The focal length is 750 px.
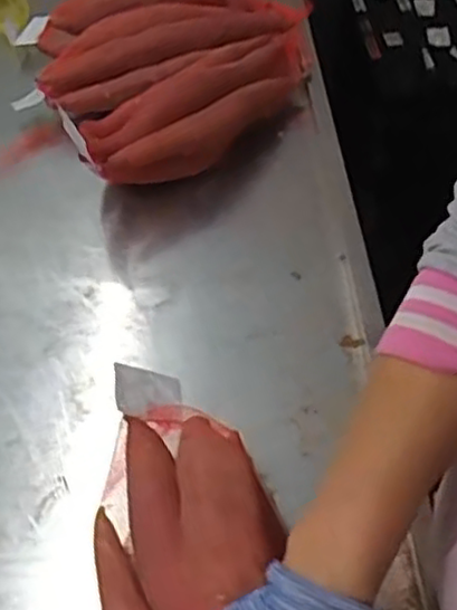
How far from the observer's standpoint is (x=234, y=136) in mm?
789

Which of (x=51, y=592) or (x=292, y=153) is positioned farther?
(x=292, y=153)

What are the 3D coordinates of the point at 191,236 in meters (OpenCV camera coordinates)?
(-0.036, -0.068, 0.741)

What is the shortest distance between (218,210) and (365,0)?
2.866 ft

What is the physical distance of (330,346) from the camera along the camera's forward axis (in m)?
0.62

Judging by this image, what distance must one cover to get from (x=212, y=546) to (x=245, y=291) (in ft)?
0.94

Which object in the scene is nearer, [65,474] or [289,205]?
[65,474]

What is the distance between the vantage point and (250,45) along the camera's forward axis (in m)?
0.82

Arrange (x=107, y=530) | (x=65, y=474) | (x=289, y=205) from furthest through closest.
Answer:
(x=289, y=205), (x=65, y=474), (x=107, y=530)

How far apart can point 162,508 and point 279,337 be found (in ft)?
0.65

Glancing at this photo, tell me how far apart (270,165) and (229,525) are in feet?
1.50

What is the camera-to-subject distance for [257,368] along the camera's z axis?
2.015 feet

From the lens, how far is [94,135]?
0.74 m

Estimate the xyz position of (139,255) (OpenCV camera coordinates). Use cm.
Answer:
(-8.7, -4.9, 73.2)

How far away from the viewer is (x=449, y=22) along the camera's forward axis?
133.0 centimetres

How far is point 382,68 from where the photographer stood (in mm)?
1301

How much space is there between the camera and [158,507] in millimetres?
487

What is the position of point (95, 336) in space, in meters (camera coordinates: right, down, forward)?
(-0.115, 0.027, 0.651)

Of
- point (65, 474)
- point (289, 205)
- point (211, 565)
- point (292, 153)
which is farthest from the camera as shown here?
point (292, 153)

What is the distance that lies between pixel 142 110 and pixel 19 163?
0.605 ft

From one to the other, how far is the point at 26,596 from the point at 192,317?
252 mm

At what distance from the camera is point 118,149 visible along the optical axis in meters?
0.72

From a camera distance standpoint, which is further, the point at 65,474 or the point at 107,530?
the point at 65,474
